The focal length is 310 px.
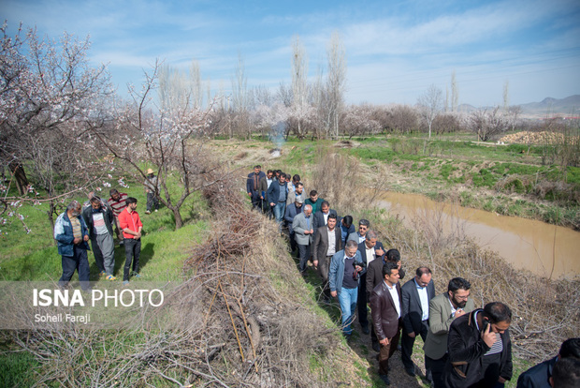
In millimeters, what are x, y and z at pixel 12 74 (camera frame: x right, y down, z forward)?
(-9447, -4062, 10391)

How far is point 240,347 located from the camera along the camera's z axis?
3760mm

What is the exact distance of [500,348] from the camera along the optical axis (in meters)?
2.74

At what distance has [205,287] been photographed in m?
4.97

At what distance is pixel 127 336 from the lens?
4035 mm

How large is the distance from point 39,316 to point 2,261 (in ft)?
14.9

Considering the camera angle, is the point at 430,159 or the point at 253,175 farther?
the point at 430,159

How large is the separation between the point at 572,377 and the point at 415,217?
7.39m

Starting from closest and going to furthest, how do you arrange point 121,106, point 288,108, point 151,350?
point 151,350, point 121,106, point 288,108

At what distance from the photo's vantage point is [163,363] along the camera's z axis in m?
3.71

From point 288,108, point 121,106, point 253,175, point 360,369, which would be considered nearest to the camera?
point 360,369

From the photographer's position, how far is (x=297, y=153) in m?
27.6

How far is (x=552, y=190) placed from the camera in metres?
14.6

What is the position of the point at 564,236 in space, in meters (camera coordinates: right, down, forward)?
(10.66, 1.65, 11.84)

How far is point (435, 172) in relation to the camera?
68.8 ft

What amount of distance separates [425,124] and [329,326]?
141 feet

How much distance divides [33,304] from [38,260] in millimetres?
2742

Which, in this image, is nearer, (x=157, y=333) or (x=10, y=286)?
(x=157, y=333)

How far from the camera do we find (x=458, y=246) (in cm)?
792

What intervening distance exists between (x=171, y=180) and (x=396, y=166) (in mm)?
16469

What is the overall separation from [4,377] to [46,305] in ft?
4.00

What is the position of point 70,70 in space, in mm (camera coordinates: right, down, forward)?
(-8477, -4754, 11789)

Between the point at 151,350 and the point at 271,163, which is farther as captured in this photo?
the point at 271,163
